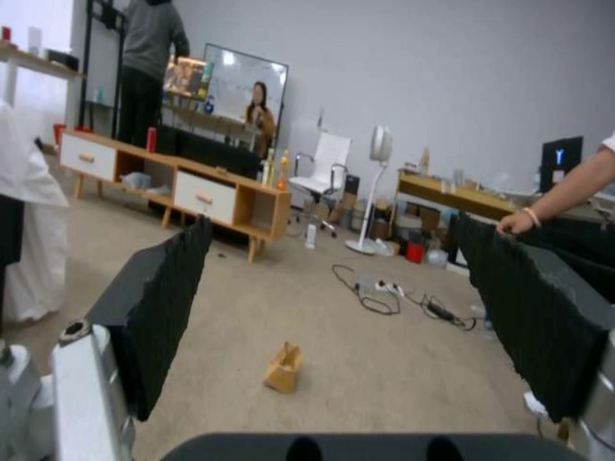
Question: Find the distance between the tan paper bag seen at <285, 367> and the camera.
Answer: About 42.3 inches from the camera.

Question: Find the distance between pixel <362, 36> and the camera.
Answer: About 180.8 inches from the camera.

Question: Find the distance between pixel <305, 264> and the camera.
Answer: About 92.2 inches from the camera.

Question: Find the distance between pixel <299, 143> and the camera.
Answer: About 191.4 inches from the camera.

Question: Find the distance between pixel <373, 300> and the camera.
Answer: About 79.3 inches from the camera.

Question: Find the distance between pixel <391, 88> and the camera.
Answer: About 178.9 inches from the camera.

